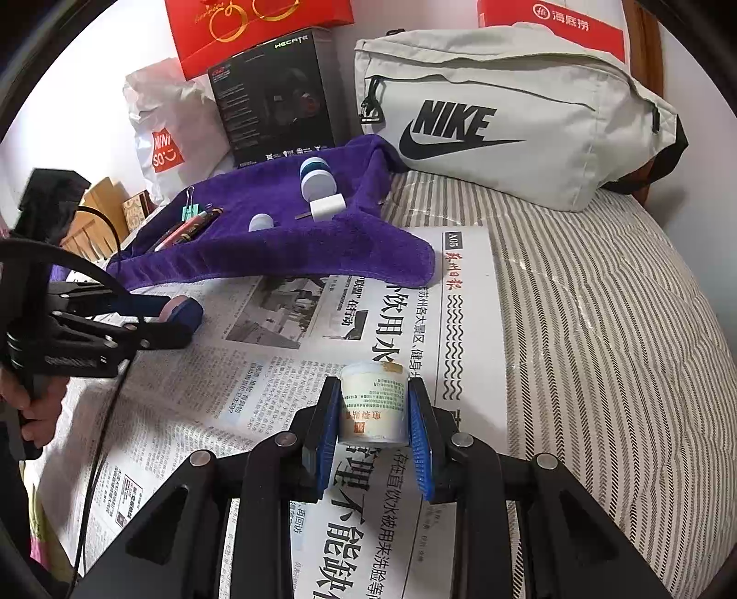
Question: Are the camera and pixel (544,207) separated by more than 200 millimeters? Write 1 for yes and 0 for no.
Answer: 1

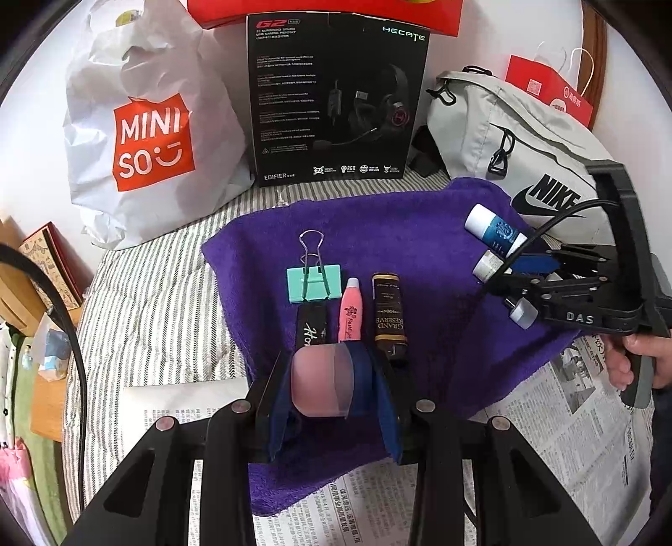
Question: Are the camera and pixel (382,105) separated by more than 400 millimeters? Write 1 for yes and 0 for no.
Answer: 0

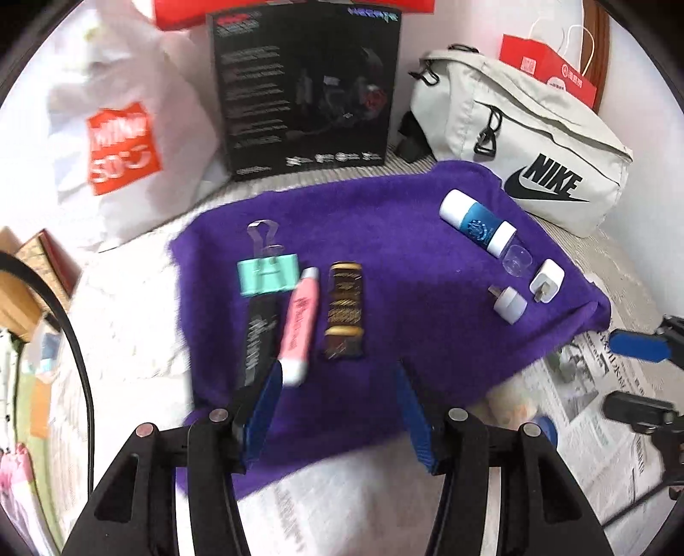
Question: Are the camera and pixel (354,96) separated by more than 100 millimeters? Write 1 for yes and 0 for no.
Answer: 1

